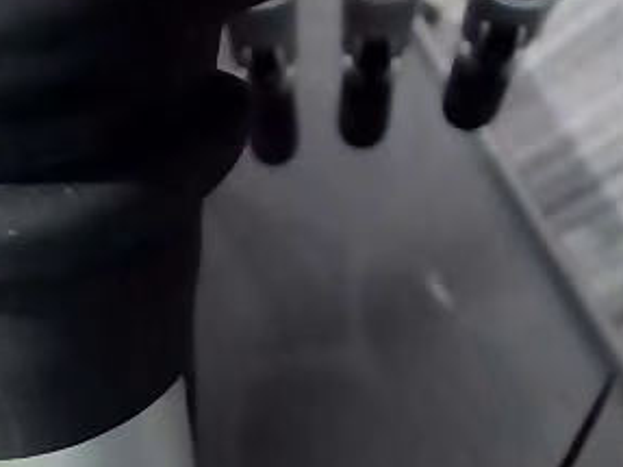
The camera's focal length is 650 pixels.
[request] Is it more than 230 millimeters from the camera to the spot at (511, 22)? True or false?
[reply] False.
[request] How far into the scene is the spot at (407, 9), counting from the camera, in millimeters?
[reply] Around 140 millimeters.
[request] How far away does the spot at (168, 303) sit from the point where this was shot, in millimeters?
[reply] Around 65 millimeters.
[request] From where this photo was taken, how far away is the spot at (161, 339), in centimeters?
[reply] Around 6.6 centimeters.
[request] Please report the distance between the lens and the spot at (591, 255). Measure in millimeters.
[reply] Around 596 millimeters.
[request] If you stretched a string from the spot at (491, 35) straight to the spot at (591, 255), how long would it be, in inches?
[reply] Around 20.2 inches.
